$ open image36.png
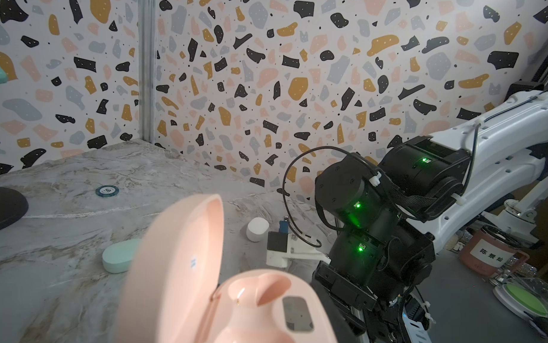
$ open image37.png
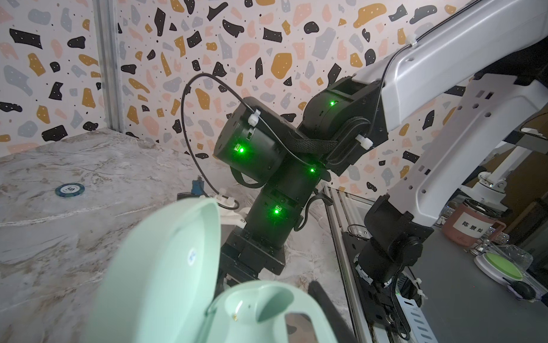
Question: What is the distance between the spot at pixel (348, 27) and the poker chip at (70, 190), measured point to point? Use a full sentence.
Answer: The actual distance between the spot at pixel (348, 27) and the poker chip at (70, 190) is close to 704 mm.

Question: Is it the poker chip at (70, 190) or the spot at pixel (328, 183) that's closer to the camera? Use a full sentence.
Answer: Depth-wise, of the poker chip at (70, 190) and the spot at pixel (328, 183), the nearer is the poker chip at (70, 190).

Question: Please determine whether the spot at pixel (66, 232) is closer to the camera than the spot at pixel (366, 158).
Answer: Yes

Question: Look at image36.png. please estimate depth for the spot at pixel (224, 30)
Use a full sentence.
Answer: The image puts the spot at pixel (224, 30) at a depth of 604 mm.

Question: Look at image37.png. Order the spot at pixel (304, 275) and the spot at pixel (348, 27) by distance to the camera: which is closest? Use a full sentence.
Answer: Between the spot at pixel (348, 27) and the spot at pixel (304, 275), the nearer to the camera turns out to be the spot at pixel (304, 275).

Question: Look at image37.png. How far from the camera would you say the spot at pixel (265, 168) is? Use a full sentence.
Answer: The depth at the spot at pixel (265, 168) is 207 mm.

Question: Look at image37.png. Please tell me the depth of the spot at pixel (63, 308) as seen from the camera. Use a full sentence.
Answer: In camera coordinates, the spot at pixel (63, 308) has a depth of 212 mm.

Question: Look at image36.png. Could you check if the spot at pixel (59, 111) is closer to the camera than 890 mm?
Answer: Yes

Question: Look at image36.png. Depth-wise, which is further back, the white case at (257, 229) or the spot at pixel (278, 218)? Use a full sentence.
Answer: Of the two, the white case at (257, 229) and the spot at pixel (278, 218), the farther is the spot at pixel (278, 218).

